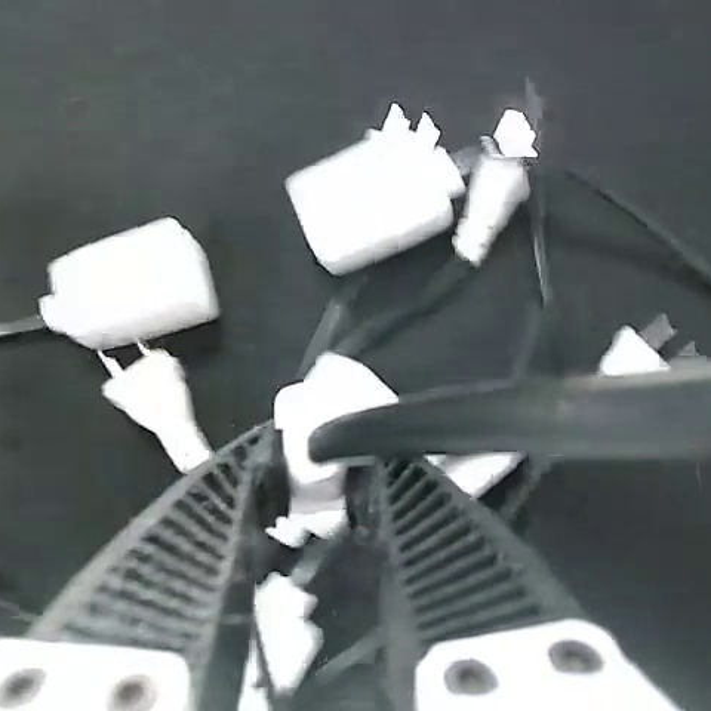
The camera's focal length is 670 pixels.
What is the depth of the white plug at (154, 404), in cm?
22.3
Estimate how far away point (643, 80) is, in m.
0.27
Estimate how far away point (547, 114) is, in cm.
26.4
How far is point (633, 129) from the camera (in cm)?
26.1
